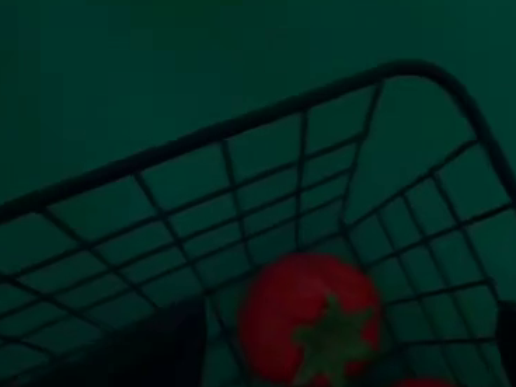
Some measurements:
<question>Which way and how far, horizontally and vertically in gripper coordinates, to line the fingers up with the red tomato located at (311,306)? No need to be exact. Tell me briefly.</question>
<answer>You'd move 1 cm to the left and 4 cm down.</answer>
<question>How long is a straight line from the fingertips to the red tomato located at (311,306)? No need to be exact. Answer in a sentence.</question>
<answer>Measured from the fingertips, the red tomato located at (311,306) is 9 cm away.</answer>
